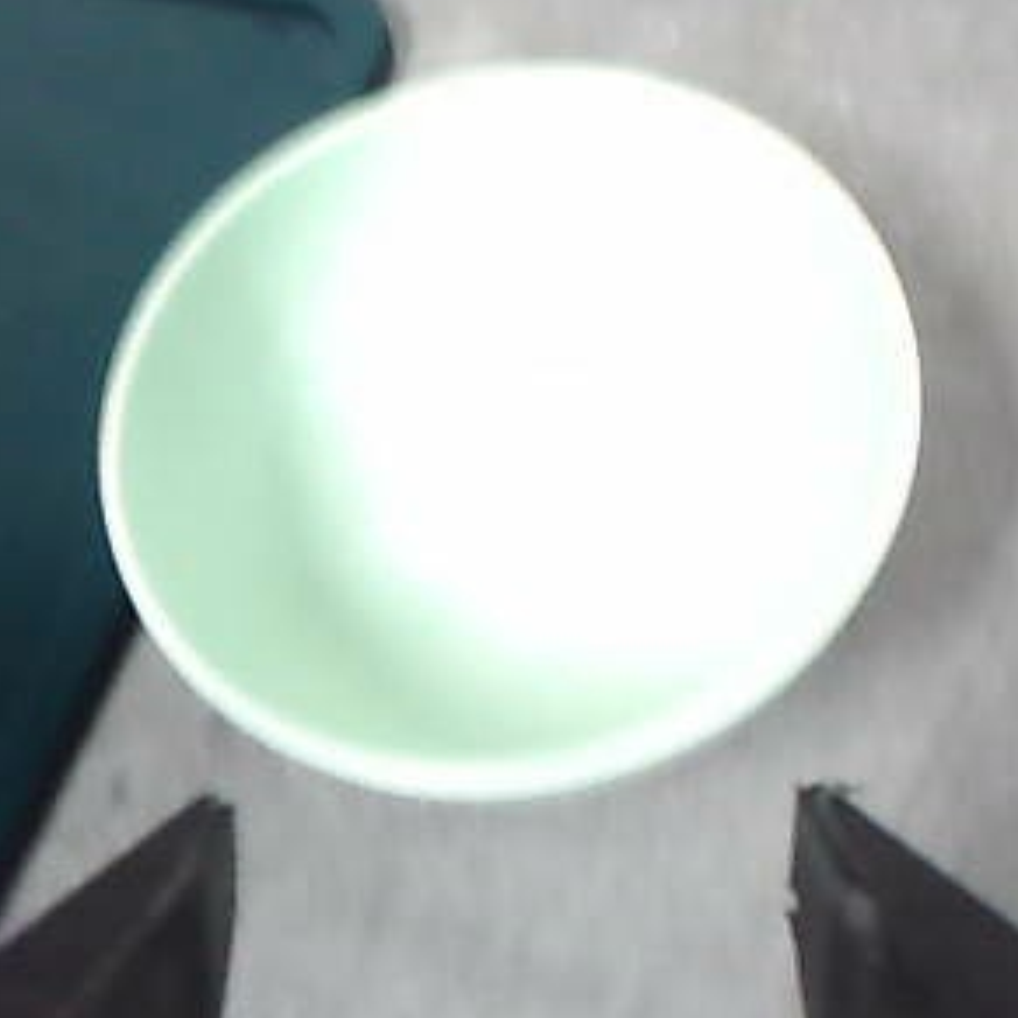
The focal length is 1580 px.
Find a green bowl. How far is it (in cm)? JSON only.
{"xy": [512, 400], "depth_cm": 32.7}
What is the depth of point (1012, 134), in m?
0.334
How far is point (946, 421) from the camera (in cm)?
30.7
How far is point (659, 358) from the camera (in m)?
0.325
